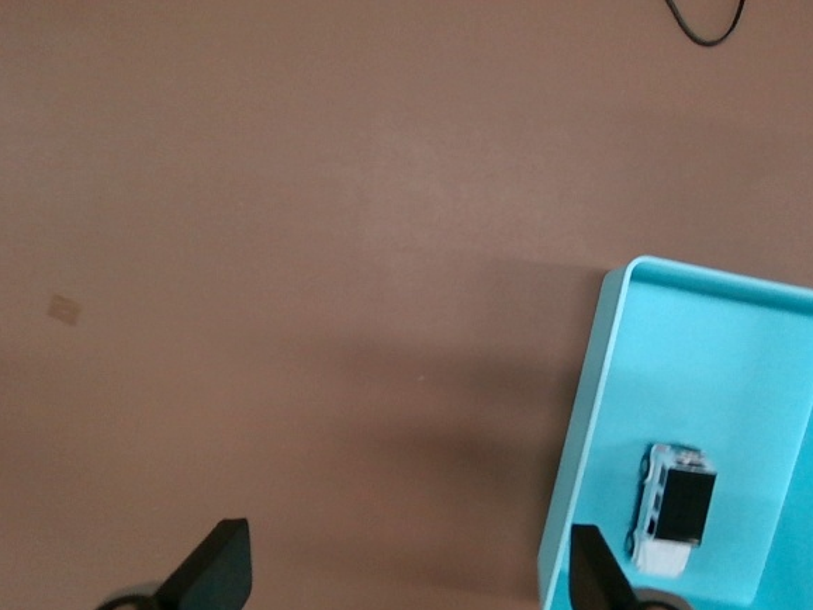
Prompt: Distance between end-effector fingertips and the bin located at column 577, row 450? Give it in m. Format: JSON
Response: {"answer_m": 0.304}

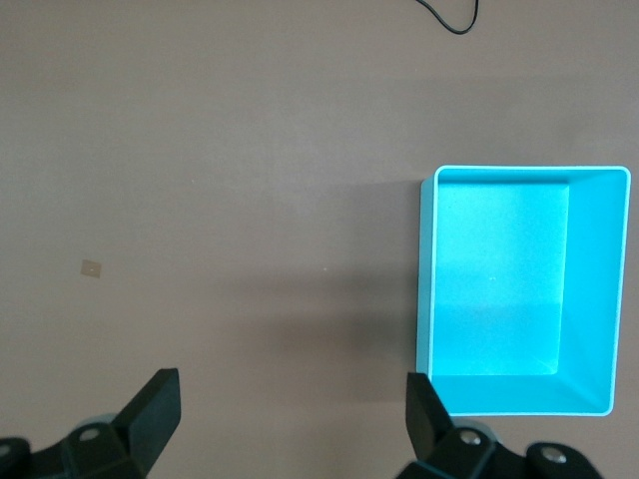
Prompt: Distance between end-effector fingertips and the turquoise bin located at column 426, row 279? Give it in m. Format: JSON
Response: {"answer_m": 0.386}

